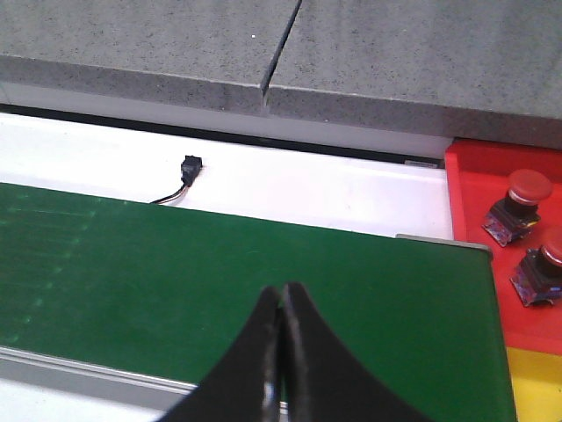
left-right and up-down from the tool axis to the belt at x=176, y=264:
0.088 meters to the left, then 0.100 meters down
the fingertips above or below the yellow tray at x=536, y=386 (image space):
above
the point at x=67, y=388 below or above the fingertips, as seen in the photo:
below
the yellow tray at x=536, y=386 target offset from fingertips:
0.204 meters to the right, then 0.193 meters down, then 0.181 meters forward
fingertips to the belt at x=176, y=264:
0.251 meters
